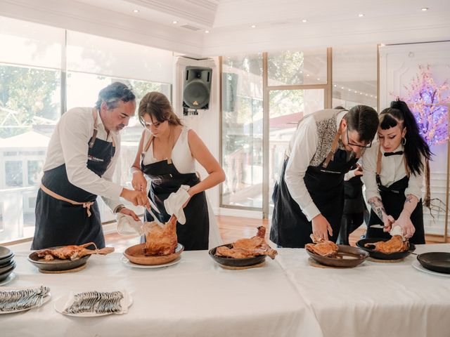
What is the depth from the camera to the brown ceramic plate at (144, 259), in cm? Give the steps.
Edge pixels: (123, 253), (180, 255)
Real size across the view: about 23.6 cm
Size in pixels = sqrt((180 - 123)^2 + (255 - 253)^2) = 57 px
Focal length: about 440 px
Depth = focal length * real size / size in pixels = 440 * 23.6 / 57 = 182.2 cm
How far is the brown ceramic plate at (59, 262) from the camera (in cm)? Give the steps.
Edge pixels: (27, 258), (85, 264)
Real size across the view: about 23.0 cm
Size in pixels = sqrt((85 - 27)^2 + (264 - 258)^2) = 58 px
Depth = focal length * real size / size in pixels = 440 * 23.0 / 58 = 174.5 cm
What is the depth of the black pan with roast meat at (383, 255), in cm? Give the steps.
Edge pixels: (355, 244), (415, 248)
Real size across the view: about 26.3 cm
Size in pixels = sqrt((415 - 355)^2 + (248 - 244)^2) = 60 px
Depth = focal length * real size / size in pixels = 440 * 26.3 / 60 = 192.9 cm
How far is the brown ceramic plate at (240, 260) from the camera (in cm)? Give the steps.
Edge pixels: (213, 247), (260, 263)
Real size across the view: about 19.8 cm
Size in pixels = sqrt((260 - 213)^2 + (263 - 247)^2) = 50 px
Depth = focal length * real size / size in pixels = 440 * 19.8 / 50 = 174.2 cm
